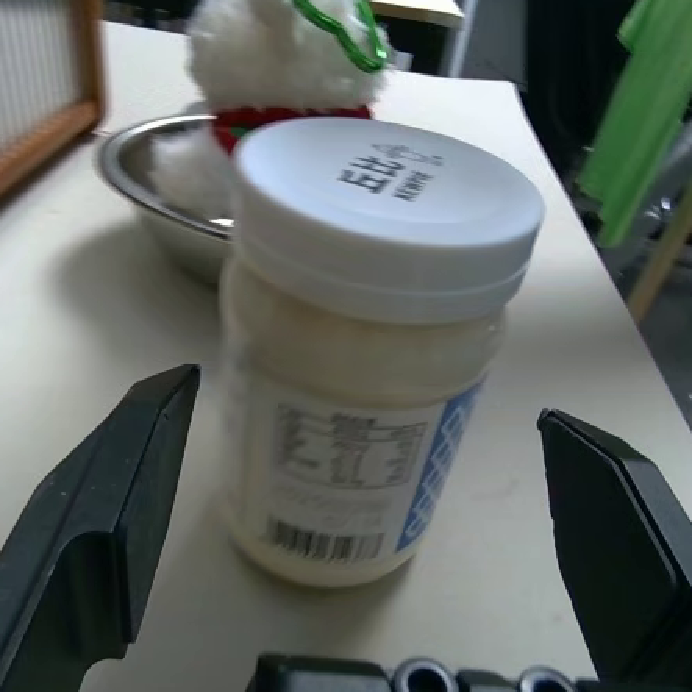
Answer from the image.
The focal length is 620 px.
What's the camera depth reading for the toy (centimetres)? Round it. Answer: 21 cm
Please work out how wide the white jar is. Give it in centimetres. Round it. Answer: 5 cm
Measure longest side of the white jar. Give it in centimetres. Round it. Answer: 11 cm
